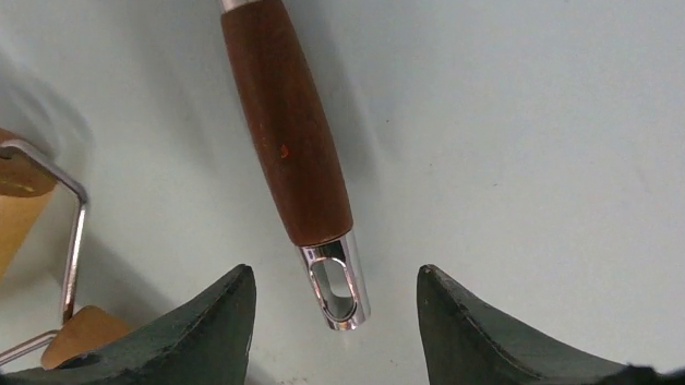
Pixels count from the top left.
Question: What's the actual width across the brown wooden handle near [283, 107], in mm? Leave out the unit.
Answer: 24

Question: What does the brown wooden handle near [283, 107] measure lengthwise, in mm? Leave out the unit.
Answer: 75

